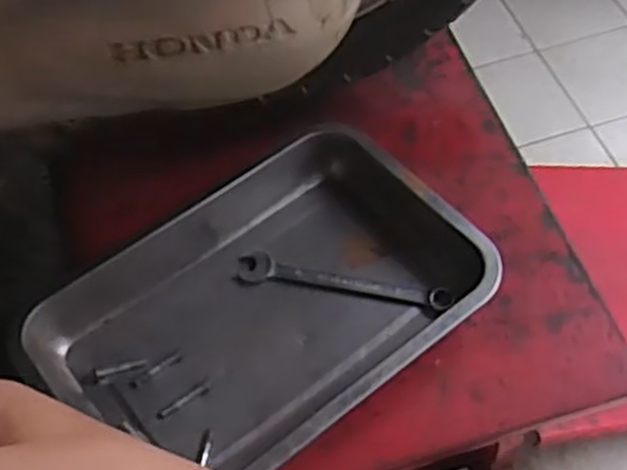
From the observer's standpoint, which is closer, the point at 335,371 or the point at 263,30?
the point at 263,30

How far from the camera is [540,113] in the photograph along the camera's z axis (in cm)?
139.3

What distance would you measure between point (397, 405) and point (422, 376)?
0.092ft

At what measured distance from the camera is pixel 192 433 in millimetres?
535

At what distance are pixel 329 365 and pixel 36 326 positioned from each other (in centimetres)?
20.8

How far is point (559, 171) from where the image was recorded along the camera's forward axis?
124.2 cm

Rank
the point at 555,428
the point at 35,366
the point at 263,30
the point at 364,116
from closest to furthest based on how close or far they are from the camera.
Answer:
the point at 263,30, the point at 35,366, the point at 364,116, the point at 555,428

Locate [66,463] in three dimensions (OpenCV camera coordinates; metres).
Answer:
(-0.096, 0.089, 0.303)

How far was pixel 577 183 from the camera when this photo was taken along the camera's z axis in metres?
1.223

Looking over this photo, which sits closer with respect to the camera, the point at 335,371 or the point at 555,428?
the point at 335,371

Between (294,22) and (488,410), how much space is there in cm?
29.7

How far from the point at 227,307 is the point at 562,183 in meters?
0.790

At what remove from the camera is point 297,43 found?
393 millimetres

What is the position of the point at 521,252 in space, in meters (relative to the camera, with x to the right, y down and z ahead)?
(0.164, 0.014, 0.610)

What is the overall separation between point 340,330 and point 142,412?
0.153m

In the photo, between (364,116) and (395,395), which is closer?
(395,395)

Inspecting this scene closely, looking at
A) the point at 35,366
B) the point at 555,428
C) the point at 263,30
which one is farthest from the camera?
the point at 555,428

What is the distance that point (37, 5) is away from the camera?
34.9cm

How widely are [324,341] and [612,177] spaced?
84.4cm

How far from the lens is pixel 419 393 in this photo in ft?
1.791

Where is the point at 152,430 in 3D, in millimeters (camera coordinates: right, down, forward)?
(-112, 136, 540)

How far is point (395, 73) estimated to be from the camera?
28.63 inches

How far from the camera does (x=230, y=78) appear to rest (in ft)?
1.289
